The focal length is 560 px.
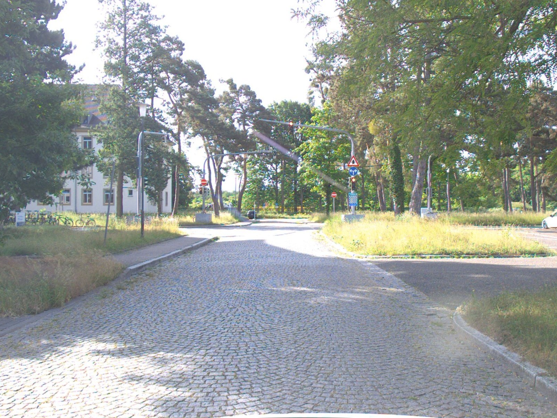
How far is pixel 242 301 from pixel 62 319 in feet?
9.02

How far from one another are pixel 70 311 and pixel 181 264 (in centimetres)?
677

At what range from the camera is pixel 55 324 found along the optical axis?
26.9 feet

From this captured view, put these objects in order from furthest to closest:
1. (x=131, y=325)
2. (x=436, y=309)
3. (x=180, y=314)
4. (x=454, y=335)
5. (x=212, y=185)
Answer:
(x=212, y=185) > (x=436, y=309) > (x=180, y=314) > (x=131, y=325) > (x=454, y=335)

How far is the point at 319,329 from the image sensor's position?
7209mm

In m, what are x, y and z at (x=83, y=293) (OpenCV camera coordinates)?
(-3.68, 1.52, 10.77)

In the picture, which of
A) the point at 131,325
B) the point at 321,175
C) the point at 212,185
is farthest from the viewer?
the point at 321,175

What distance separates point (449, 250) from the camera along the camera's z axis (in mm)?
18590

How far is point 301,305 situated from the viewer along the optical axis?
9.00 metres

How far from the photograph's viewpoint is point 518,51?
241 inches

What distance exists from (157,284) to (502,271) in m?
8.08

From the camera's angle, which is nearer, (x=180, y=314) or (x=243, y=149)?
(x=180, y=314)

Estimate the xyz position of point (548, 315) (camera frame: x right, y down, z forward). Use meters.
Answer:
(3.16, 1.19, 6.45)

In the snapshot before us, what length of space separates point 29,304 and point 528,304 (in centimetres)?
754

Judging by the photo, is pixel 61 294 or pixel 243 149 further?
pixel 243 149

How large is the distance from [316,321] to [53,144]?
716 cm

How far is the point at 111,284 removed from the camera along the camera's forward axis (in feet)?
39.9

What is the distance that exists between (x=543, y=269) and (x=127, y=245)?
1368 cm

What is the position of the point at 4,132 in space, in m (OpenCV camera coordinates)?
(-5.53, -1.47, 11.59)

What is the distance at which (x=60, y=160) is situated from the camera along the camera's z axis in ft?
43.8

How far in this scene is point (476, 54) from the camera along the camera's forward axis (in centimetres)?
682

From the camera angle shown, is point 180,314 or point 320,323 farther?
point 180,314

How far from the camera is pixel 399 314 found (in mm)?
8418
